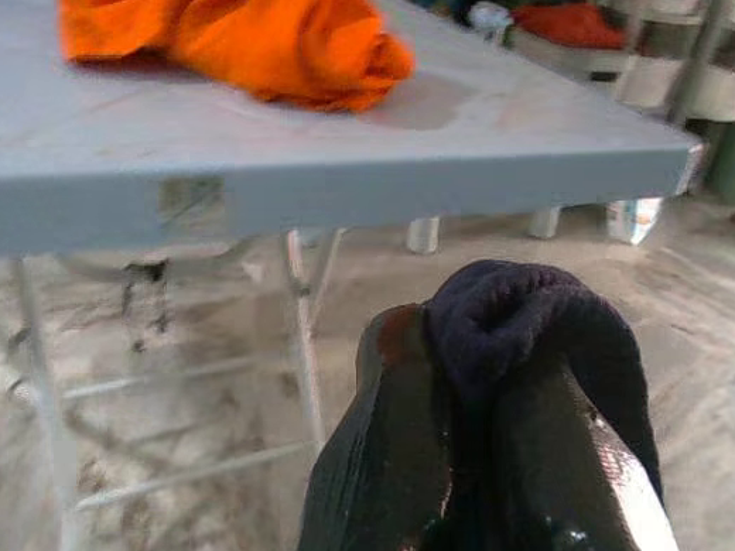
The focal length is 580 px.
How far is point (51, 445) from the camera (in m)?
0.740
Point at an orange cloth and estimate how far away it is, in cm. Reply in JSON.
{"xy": [284, 33], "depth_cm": 34.6}
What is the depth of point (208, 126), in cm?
33.2
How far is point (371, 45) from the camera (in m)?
0.355
